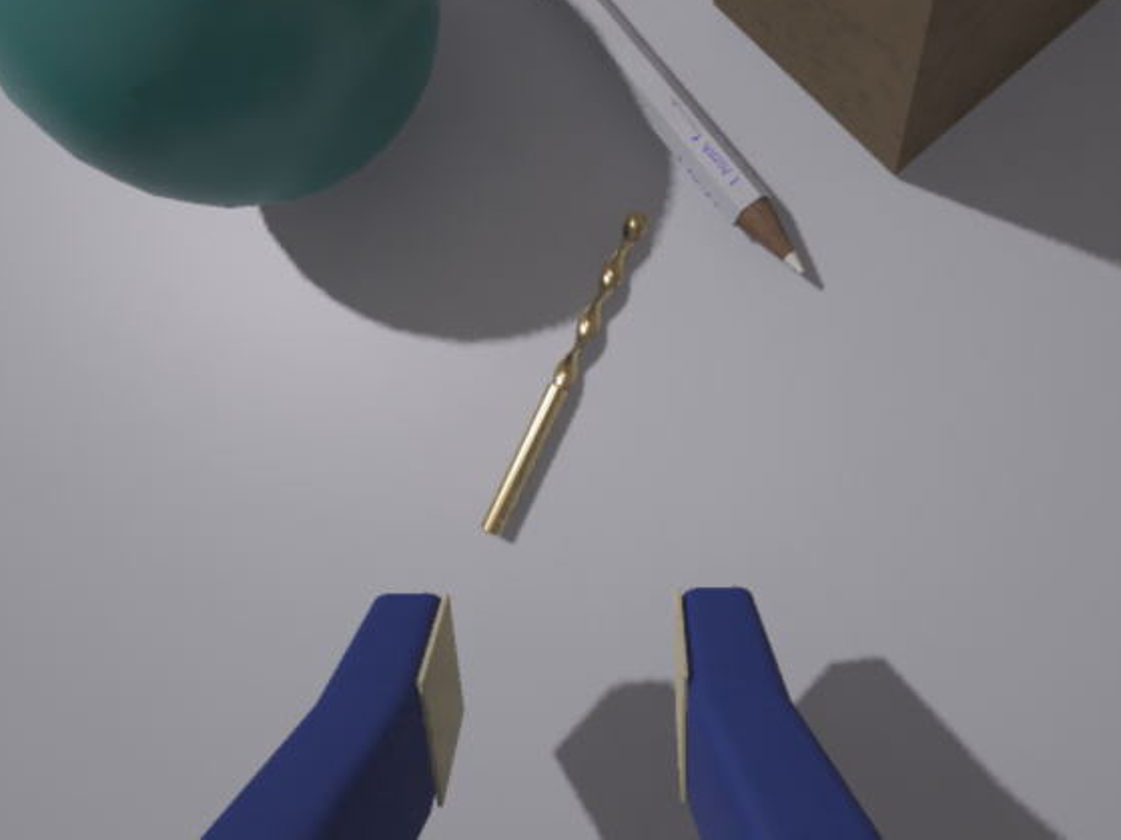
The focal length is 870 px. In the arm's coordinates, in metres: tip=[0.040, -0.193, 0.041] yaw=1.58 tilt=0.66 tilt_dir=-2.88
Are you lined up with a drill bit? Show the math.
Drill bit: at (560, 385)
Going straight down, the gripper lands at: (606, 634)
Error right in the picture: about -0.007 m
Error up in the picture: about 0.040 m
Picture right, in the arm's axes = (cos(yaw), sin(yaw)) = (cos(1.58), sin(1.58)) = (-0.009, 1.000)
Picture up, in the arm's axes = (-sin(yaw), cos(yaw)) = (-1.000, -0.009)
Move = error right * picture right + error up * picture up = -0.007 * (-0.009, 1.000) + 0.040 * (-1.000, -0.009) = (-0.040, -0.007) m
New position = tip + move = (0.040, -0.193) + (-0.040, -0.007) = (0.000, -0.200) m
Length of the move = sqrt((-0.040)^2 + (-0.007)^2) = 0.041 m
Lined up (within 0.02 m)? 0.041 >= 0.02, so no
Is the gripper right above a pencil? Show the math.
Pencil: at (632, 67)
Going straight down, the gripper lands at: (606, 634)
Error right in the picture: about 0.007 m
Error up in the picture: about 0.093 m
Picture right, in the arm's axes = (cos(yaw), sin(yaw)) = (cos(1.58), sin(1.58)) = (-0.009, 1.000)
Picture up, in the arm's axes = (-sin(yaw), cos(yaw)) = (-1.000, -0.009)
Move = error right * picture right + error up * picture up = 0.007 * (-0.009, 1.000) + 0.093 * (-1.000, -0.009) = (-0.093, 0.006) m
New position = tip + move = (0.040, -0.193) + (-0.093, 0.006) = (-0.053, -0.187) m
Length of the move = sqrt((-0.093)^2 + 0.006^2) = 0.093 m
Lined up (within 0.02 m)? 0.093 >= 0.02, so no
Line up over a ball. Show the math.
Ball: at (215, 27)
Going straight down, the gripper lands at: (606, 634)
Error right in the picture: about -0.037 m
Error up in the picture: about 0.077 m
Picture right, in the arm's axes = (cos(yaw), sin(yaw)) = (cos(1.58), sin(1.58)) = (-0.009, 1.000)
Picture up, in the arm's axes = (-sin(yaw), cos(yaw)) = (-1.000, -0.009)
Move = error right * picture right + error up * picture up = -0.037 * (-0.009, 1.000) + 0.077 * (-1.000, -0.009) = (-0.077, -0.038) m
New position = tip + move = (0.040, -0.193) + (-0.077, -0.038) = (-0.037, -0.231) m
Length of the move = sqrt((-0.077)^2 + (-0.038)^2) = 0.086 m
Lined up before moving (within 0.02 m)? 0.086 >= 0.02, so no
